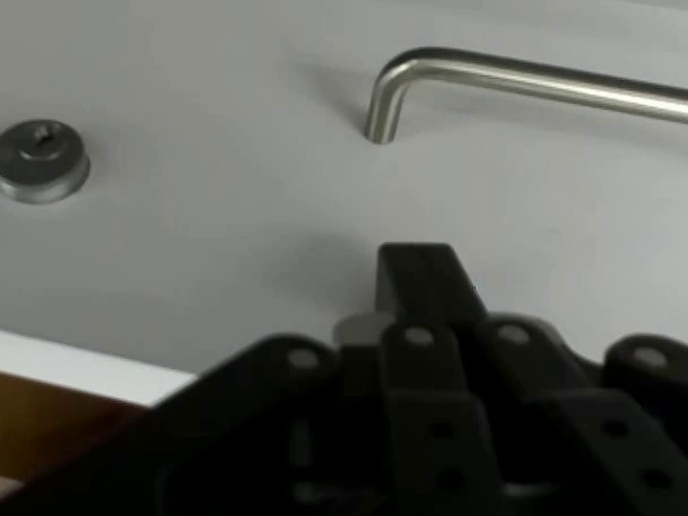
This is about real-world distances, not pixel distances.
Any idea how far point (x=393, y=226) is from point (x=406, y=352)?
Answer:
Approx. 3.5in.
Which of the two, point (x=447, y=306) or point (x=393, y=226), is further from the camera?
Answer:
Point (x=393, y=226).
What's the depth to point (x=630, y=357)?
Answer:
Approx. 4.9in.
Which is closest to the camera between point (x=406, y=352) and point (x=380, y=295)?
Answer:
Point (x=406, y=352).
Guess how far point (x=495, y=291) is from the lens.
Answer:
Approx. 8.0in.
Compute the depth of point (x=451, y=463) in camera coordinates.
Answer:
Approx. 3.7in.
